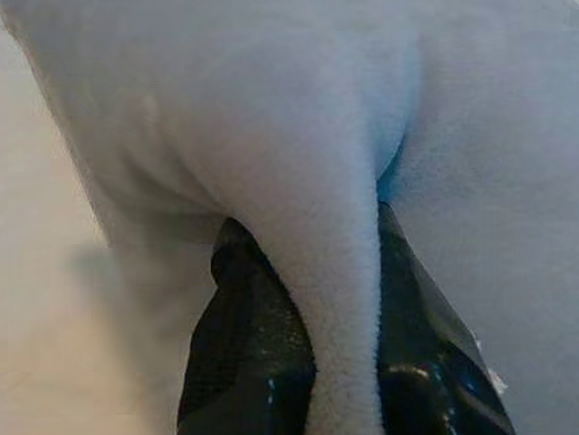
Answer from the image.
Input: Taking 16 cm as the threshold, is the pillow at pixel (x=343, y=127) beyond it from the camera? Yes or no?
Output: No
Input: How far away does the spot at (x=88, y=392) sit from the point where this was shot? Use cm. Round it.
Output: About 32 cm
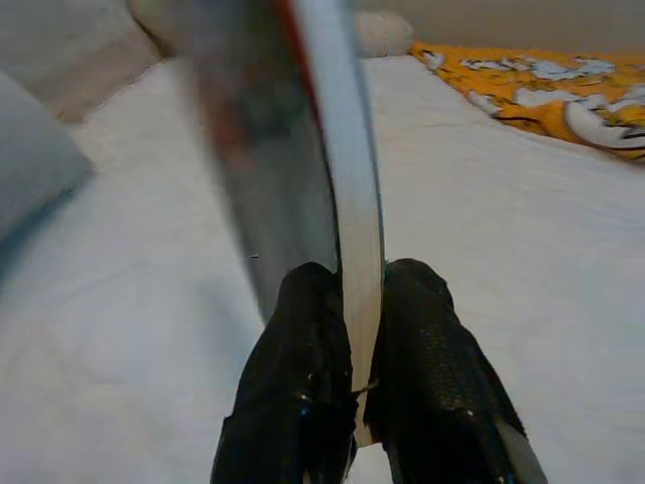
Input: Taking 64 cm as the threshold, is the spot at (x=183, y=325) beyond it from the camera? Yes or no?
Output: No
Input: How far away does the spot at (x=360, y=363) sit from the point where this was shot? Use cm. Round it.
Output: About 7 cm
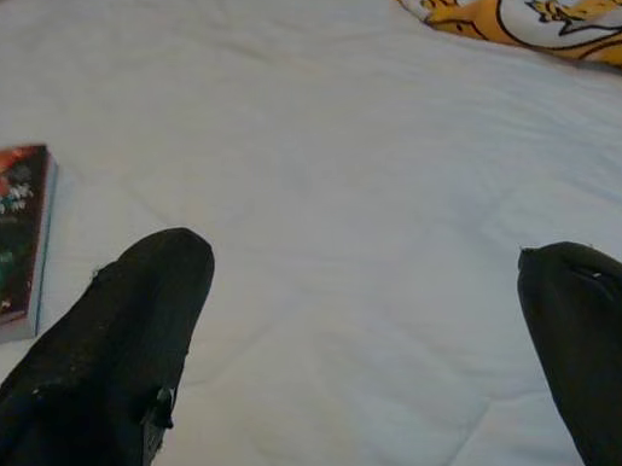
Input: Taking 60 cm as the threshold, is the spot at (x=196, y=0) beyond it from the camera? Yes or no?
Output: Yes
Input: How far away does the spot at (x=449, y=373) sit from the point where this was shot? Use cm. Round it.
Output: About 28 cm
